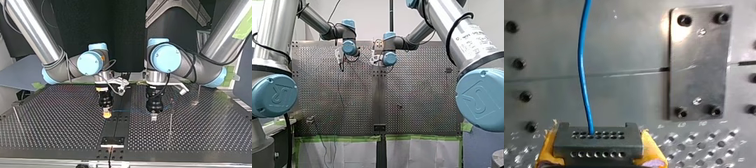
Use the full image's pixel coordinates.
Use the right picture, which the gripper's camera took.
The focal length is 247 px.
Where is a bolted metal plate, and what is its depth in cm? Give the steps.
Position in the image: (697, 62)
Edges: (669, 61), (726, 63)
Apparent size = √((726 − 669)² + (63 − 61)²) = 57 px
Actual size ≈ 5.0 cm
Depth = focal length × actual size / apparent size = 247 × 5.0 / 57 = 21.7 cm
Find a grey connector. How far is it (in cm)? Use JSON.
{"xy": [598, 138], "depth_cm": 12.1}
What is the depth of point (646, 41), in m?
0.212
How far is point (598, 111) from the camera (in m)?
0.232
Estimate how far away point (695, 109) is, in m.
0.229
